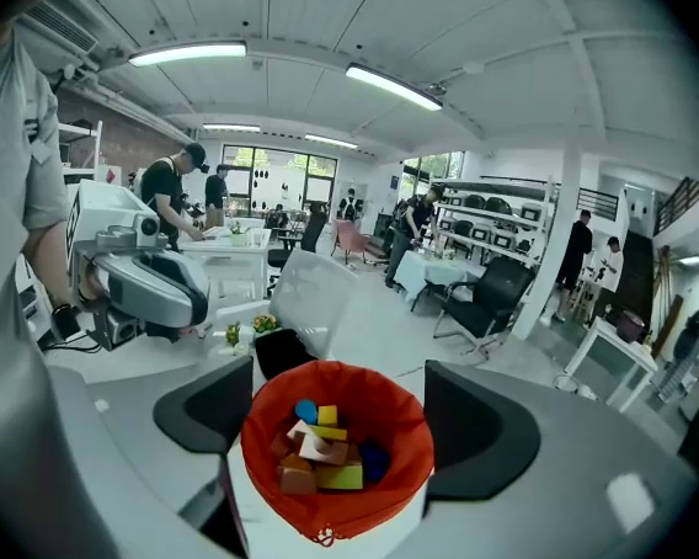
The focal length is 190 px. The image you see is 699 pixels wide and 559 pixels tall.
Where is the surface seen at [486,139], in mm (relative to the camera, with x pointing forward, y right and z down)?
(2332, 2405, -2325)

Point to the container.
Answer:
(336, 505)

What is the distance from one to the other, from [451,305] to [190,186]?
6428mm

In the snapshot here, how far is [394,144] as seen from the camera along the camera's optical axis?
376.6cm

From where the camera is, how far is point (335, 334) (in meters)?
0.722

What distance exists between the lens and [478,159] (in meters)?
6.674

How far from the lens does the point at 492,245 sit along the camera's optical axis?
84.83 inches

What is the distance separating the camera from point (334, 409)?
253mm

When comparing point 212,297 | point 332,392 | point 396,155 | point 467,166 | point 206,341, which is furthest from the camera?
point 467,166

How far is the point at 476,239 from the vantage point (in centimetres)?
245.7

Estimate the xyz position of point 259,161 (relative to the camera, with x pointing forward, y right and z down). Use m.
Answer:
(4.598, -2.669, -3.522)

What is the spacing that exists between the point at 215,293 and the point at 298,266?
1.623m

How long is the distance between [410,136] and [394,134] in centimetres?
35.8

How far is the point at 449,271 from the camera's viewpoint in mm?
2152

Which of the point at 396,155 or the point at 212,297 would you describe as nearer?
the point at 212,297

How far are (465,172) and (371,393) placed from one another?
969.3cm

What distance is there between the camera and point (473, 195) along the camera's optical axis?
242.9cm

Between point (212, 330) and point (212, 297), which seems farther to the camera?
point (212, 297)
